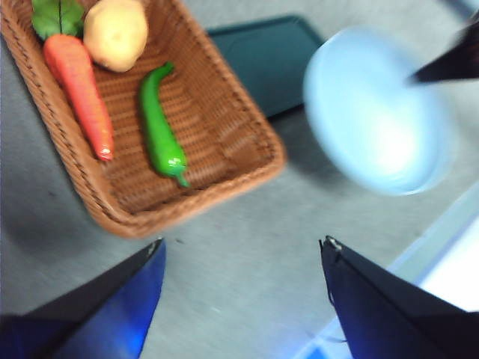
Is the wicker basket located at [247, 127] less than 0.1 meters from the gripper's fingertips? Answer in JSON. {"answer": false}
In order to align with the carrot, should the arm translate left or right? Answer in JSON. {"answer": "left"}
As viewed from the wrist camera, by how much is the carrot above or below the gripper's line (m)? Answer in JSON. Count down as positive. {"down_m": -0.050}
What is the forward (approach-axis) distance from the jaw tips to the carrot (m)? Answer in JSON. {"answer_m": 0.239}
Gripper needs to face the green pepper. What's the shift across and up/down (m)? Answer in JSON. Positive means right and down. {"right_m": -0.085, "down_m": -0.003}
